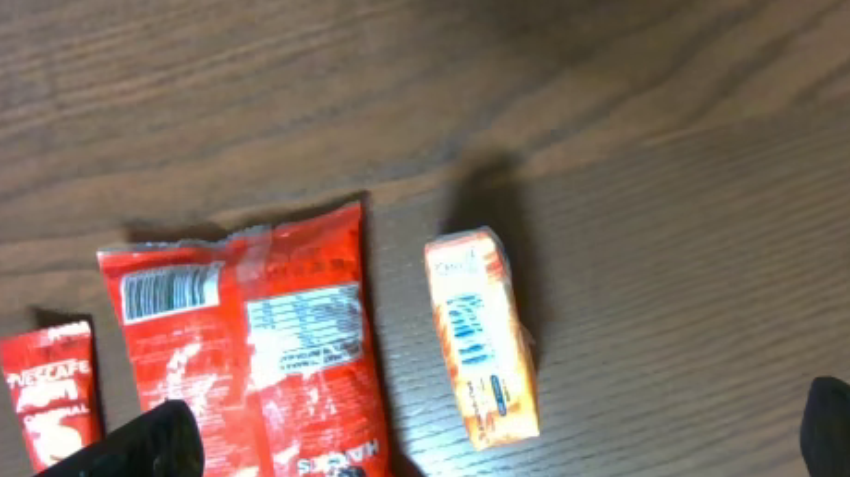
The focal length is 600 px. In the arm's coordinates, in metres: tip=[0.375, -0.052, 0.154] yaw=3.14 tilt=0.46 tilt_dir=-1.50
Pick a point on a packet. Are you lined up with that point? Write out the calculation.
Packet: at (477, 324)
Going straight down, the gripper lands at: (498, 334)
Gap right in the image ~ -0.008 m
Gap up in the image ~ 0.004 m
Image right, in the arm's axes = (cos(yaw), sin(yaw)) = (cos(3.14), sin(3.14)) = (-1.000, 0.002)
Image up, in the arm's axes = (-sin(yaw), cos(yaw)) = (-0.002, -1.000)
Move = gap right * image right + gap up * image up = -0.008 * (-1.000, 0.002) + 0.004 * (-0.002, -1.000) = (0.008, -0.004) m
New position = tip + move = (0.375, -0.052) + (0.008, -0.004) = (0.383, -0.056) m
Distance to move = sqrt(0.008**2 + (-0.004)**2) = 0.009 m
Lined up (within 0.02 m)? 0.009 < 0.02, so yes
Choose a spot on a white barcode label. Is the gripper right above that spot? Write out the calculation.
White barcode label: at (165, 291)
Going straight down, the gripper lands at: (498, 334)
Gap right in the image ~ -0.132 m
Gap up in the image ~ 0.012 m
Image right, in the arm's axes = (cos(yaw), sin(yaw)) = (cos(3.14), sin(3.14)) = (-1.000, 0.002)
Image up, in the arm's axes = (-sin(yaw), cos(yaw)) = (-0.002, -1.000)
Move = gap right * image right + gap up * image up = -0.132 * (-1.000, 0.002) + 0.012 * (-0.002, -1.000) = (0.132, -0.012) m
New position = tip + move = (0.375, -0.052) + (0.132, -0.012) = (0.507, -0.064) m
Distance to move = sqrt(0.132**2 + (-0.012)**2) = 0.133 m
Lined up (within 0.02 m)? 0.133 >= 0.02, so no
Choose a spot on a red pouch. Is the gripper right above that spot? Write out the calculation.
Red pouch: at (45, 357)
Going straight down, the gripper lands at: (498, 334)
Gap right in the image ~ -0.198 m
Gap up in the image ~ -0.020 m
Image right, in the arm's axes = (cos(yaw), sin(yaw)) = (cos(3.14), sin(3.14)) = (-1.000, 0.002)
Image up, in the arm's axes = (-sin(yaw), cos(yaw)) = (-0.002, -1.000)
Move = gap right * image right + gap up * image up = -0.198 * (-1.000, 0.002) + (-0.020) * (-0.002, -1.000) = (0.198, 0.020) m
New position = tip + move = (0.375, -0.052) + (0.198, 0.020) = (0.573, -0.032) m
Distance to move = sqrt(0.198**2 + 0.020**2) = 0.199 m
Lined up (within 0.02 m)? 0.199 >= 0.02, so no
